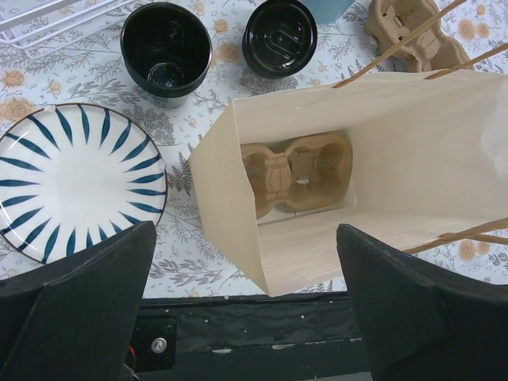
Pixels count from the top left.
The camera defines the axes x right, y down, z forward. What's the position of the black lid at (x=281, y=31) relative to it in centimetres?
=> (4.2, -20.5, 39.1)
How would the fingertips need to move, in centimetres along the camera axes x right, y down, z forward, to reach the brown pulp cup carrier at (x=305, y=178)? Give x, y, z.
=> (8.7, -4.0, 31.2)
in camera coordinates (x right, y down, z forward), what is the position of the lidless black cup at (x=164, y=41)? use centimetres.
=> (-9.4, -17.2, 35.0)
